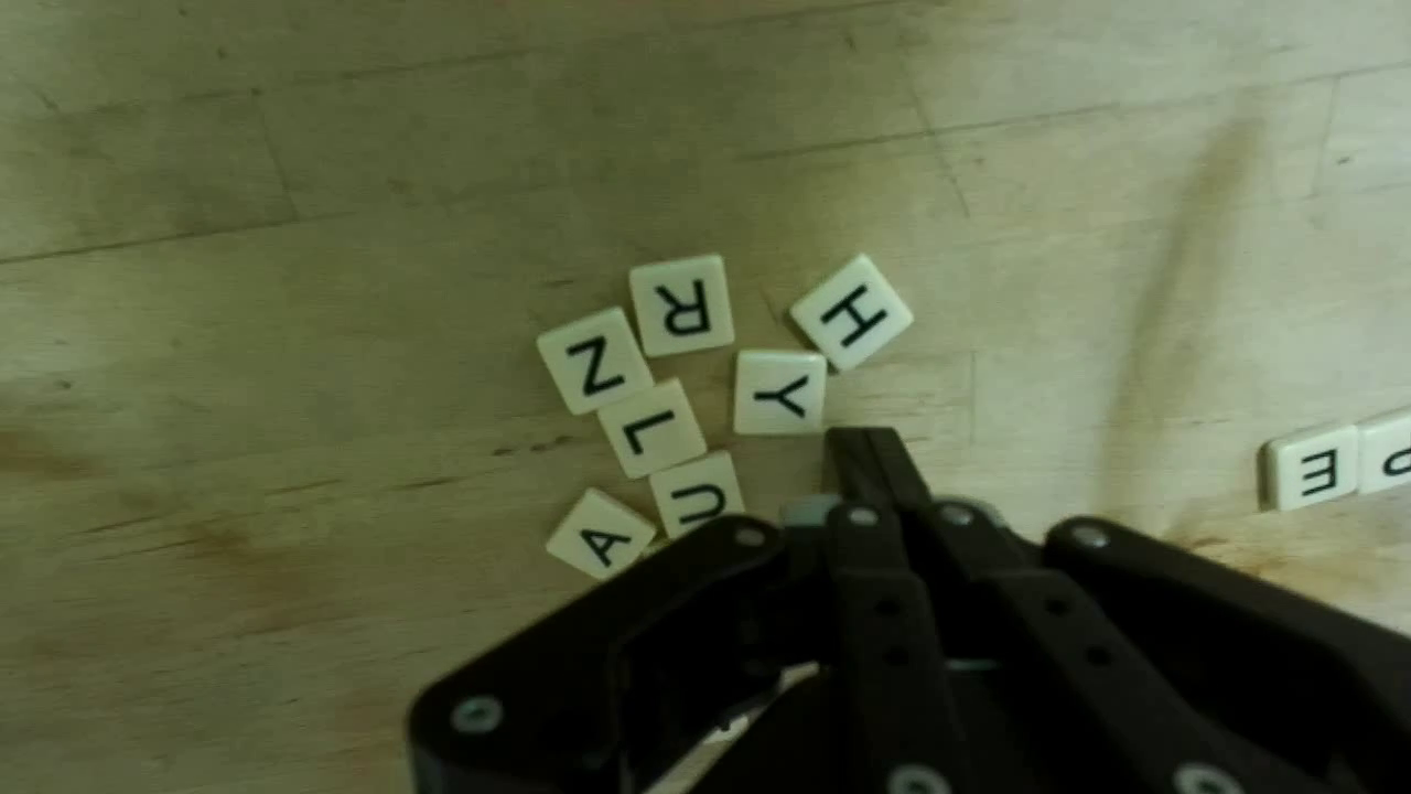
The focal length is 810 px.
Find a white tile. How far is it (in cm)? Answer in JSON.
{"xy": [850, 315], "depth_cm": 16.4}
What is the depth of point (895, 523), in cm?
12.6
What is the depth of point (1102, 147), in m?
0.16
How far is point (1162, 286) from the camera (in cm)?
17.0
